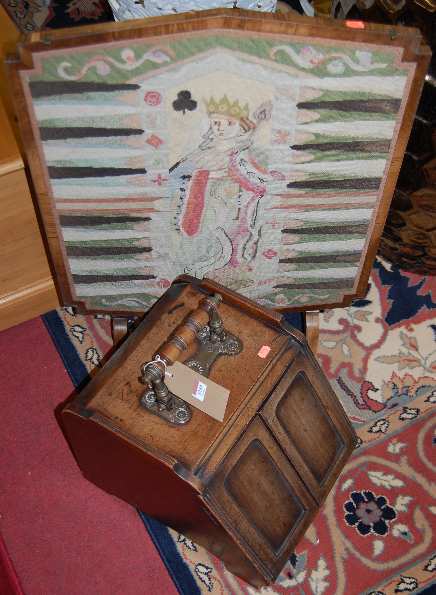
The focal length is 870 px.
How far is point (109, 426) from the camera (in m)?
1.280
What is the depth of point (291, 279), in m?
1.467
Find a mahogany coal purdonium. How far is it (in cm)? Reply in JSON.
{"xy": [205, 454], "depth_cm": 125.8}
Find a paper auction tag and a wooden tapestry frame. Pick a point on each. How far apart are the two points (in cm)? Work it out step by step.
Paper auction tag: pixel (197, 390), depth ~ 129.4 cm
Wooden tapestry frame: pixel (289, 62), depth ~ 121.9 cm
Offset across the image ~ 48.5 cm
Depth offset = 129.4 - 121.9 = 7.5 cm
Straight-line distance = sqrt(offset across the image**2 + depth offset**2) = sqrt(48.5**2 + 7.5**2) = 49.1 cm
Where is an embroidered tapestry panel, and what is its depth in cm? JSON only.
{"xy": [217, 162], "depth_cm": 131.1}
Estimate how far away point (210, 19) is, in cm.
117.4
